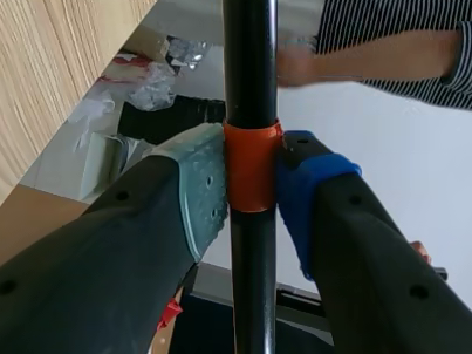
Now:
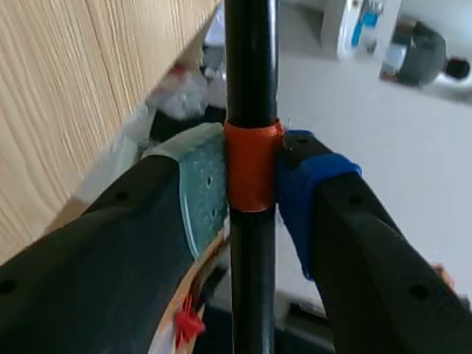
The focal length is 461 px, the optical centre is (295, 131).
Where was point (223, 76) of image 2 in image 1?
[190, 66]
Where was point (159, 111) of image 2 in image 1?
[127, 105]
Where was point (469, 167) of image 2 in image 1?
[439, 145]
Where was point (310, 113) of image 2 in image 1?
[281, 99]
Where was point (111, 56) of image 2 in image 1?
[62, 26]
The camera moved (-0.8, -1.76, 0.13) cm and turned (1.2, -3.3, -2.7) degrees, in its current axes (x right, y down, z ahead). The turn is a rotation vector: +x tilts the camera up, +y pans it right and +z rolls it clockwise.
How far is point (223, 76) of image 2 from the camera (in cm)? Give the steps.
Match in image 1: (190, 66)
Lens distortion: small
With the camera's turn undone = (190, 66) rotated by (-1.2, 3.3, 2.7) degrees = (221, 72)
Shift in y = 72 - 76 = -4 px, too small to triangulate
Depth ≈ 200.6 cm
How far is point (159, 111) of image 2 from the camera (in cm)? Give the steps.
Match in image 1: (127, 105)
Lens distortion: small
With the camera's turn undone = (127, 105) rotated by (-1.2, 3.3, 2.7) degrees = (158, 108)
Shift in y = 108 - 111 = -3 px, too small to triangulate
Depth ≈ 210.0 cm
